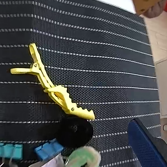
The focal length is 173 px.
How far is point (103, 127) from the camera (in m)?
0.198
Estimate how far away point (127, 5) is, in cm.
28.2
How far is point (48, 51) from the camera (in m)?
0.195
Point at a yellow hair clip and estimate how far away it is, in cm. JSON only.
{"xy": [61, 93], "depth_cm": 17.3}
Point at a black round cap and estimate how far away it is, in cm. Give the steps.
Pixel: (74, 132)
Endpoints: (57, 128), (91, 138)
Apparent size = √((91 - 57)² + (138 - 128)²) = 35 px
Actual size ≈ 3.6 cm
Depth = focal length × actual size / apparent size = 173 × 3.6 / 35 = 17.8 cm
